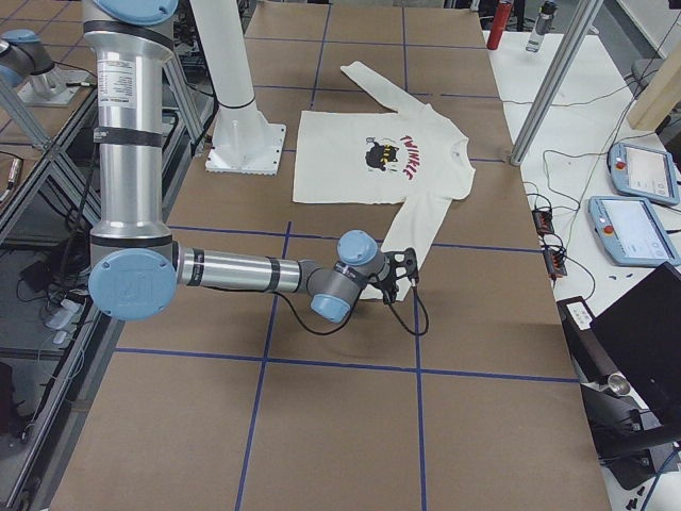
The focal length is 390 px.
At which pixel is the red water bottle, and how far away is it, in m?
(501, 17), 1.969 m
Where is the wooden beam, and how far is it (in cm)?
(661, 97), 159.1 cm
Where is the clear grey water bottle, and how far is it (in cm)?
(544, 20), 196.4 cm
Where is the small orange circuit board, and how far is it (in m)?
(542, 217), 1.381 m
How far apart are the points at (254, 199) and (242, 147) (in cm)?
20.1
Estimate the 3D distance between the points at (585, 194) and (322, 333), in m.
1.167
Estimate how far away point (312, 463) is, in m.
0.888
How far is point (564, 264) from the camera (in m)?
1.284
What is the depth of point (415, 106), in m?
1.646
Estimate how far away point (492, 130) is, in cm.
156.3
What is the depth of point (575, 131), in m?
1.718
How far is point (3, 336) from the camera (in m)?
1.821
